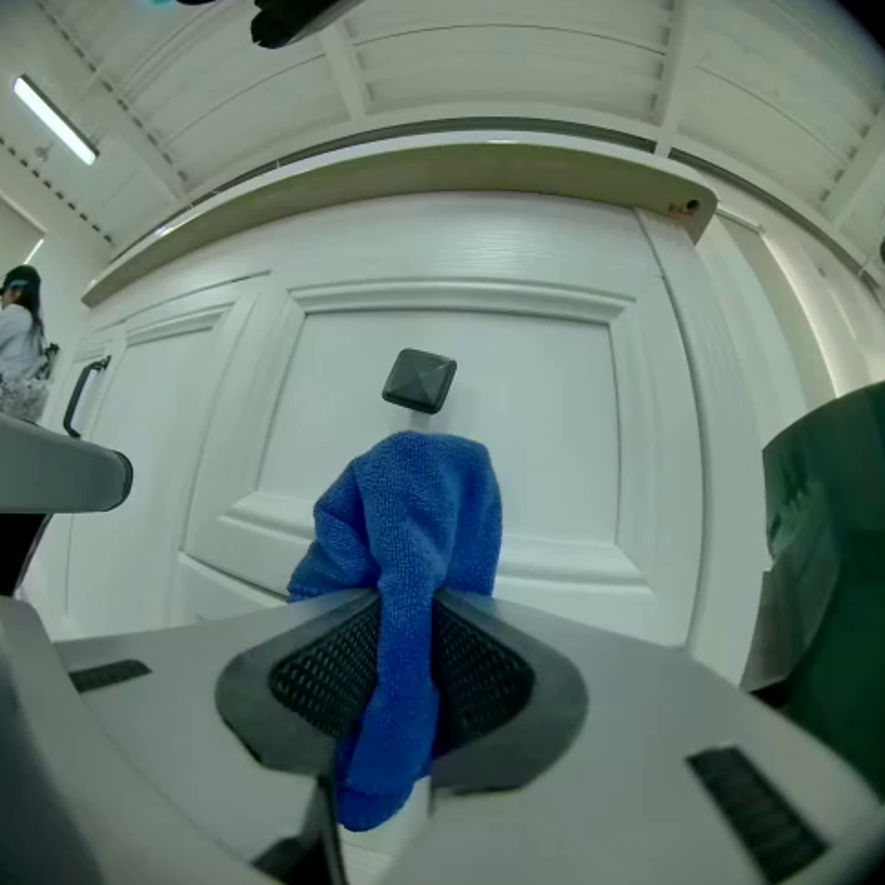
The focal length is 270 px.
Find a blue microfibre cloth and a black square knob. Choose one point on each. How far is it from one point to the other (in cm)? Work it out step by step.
Blue microfibre cloth: at (405, 561), depth ≈ 9.8 cm
Black square knob: at (421, 377), depth ≈ 12.6 cm
Offset across the image ≈ 7.6 cm
Depth offset = 12.6 - 9.8 = 2.8 cm
Straight-line distance = sqrt(offset across the image^2 + depth offset^2) = sqrt(7.6^2 + 2.8^2) = 8.1 cm
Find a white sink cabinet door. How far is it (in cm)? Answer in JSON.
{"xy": [556, 434], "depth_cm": 12.6}
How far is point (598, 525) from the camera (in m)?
0.111
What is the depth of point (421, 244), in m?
0.165
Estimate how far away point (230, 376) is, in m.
0.168
